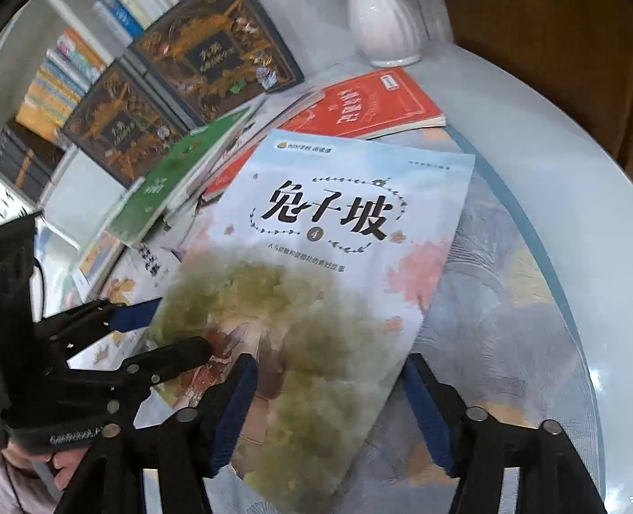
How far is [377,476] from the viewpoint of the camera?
89 millimetres

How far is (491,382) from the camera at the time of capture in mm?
92

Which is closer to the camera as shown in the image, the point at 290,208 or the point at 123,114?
the point at 290,208

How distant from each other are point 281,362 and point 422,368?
0.06 metres

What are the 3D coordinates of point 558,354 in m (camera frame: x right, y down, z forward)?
(0.109, 0.040, 0.083)

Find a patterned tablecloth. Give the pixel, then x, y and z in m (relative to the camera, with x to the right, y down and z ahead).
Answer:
(495, 311), at (0.083, 0.024, 0.108)

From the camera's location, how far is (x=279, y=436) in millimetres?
106

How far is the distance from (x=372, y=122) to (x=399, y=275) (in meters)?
0.15

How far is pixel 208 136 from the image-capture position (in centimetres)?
33.0

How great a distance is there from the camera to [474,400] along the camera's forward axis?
3.58 inches

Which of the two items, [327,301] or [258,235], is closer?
[327,301]

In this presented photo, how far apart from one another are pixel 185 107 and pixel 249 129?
17.8 cm

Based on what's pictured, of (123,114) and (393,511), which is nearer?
(393,511)

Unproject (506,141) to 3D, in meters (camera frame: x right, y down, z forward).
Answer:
(0.144, -0.094, 0.164)

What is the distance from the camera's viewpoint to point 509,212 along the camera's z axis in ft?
0.43

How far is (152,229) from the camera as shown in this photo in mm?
284

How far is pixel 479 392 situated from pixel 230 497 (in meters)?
0.14

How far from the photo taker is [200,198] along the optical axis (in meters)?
0.26

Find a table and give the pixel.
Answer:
(617, 248)
